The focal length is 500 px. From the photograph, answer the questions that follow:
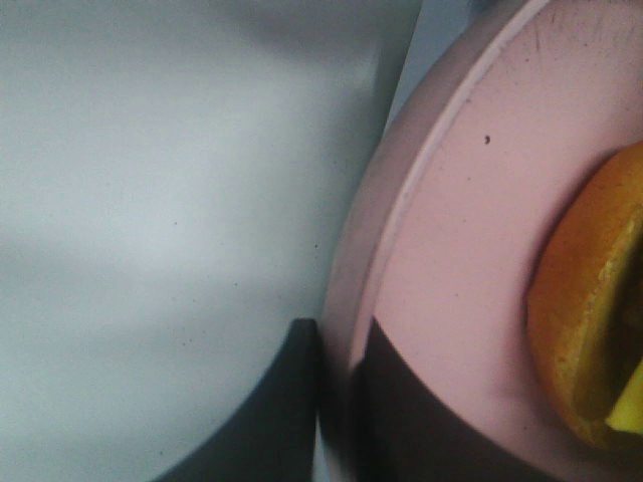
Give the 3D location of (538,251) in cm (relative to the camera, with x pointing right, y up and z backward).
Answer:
(6.4, -0.9, -14.9)

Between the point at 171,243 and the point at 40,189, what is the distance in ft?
0.155

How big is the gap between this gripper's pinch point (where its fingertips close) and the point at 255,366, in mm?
112

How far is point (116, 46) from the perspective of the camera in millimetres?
168

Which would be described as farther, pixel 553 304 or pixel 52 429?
pixel 52 429

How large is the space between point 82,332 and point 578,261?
16.1 centimetres

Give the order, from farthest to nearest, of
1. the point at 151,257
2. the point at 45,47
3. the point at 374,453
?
the point at 151,257, the point at 45,47, the point at 374,453

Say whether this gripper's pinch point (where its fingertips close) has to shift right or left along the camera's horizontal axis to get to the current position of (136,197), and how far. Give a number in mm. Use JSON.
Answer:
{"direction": "left", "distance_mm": 66}

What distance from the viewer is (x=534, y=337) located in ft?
0.486

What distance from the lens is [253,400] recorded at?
81 mm

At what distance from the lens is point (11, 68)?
0.153m

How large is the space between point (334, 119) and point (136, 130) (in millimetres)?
87

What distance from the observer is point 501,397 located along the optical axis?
0.148 metres

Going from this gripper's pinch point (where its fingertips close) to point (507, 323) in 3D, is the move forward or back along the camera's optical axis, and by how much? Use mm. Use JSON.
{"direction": "forward", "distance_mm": 27}

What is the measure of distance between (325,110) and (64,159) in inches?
4.21

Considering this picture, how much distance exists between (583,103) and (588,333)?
0.203ft

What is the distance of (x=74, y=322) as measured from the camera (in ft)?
0.572

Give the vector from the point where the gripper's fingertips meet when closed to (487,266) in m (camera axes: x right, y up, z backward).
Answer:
(0.046, 0.019, -0.020)

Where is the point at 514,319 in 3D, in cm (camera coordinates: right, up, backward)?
(5.7, -2.9, -14.9)

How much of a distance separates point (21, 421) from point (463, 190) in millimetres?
160

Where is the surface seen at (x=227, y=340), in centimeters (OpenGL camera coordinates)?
(-4.0, -5.0, -21.2)

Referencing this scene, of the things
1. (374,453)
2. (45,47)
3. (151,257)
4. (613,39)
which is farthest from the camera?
(151,257)

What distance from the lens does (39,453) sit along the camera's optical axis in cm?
17.4

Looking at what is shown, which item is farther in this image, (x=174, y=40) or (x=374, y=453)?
(x=174, y=40)

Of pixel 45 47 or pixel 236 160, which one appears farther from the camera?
pixel 236 160

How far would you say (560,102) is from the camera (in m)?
0.132

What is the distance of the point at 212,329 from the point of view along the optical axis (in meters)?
0.207
